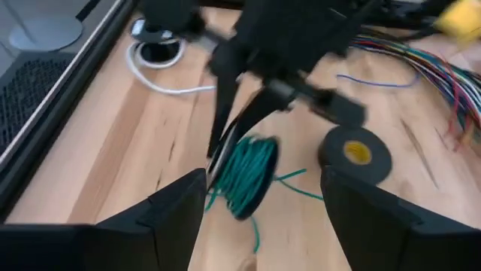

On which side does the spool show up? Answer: right
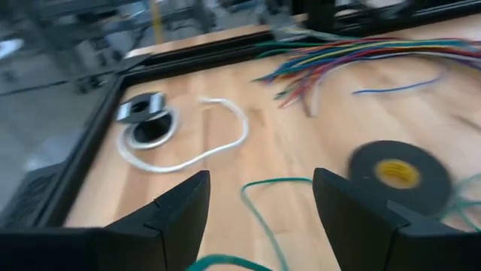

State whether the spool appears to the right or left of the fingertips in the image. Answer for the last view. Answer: right
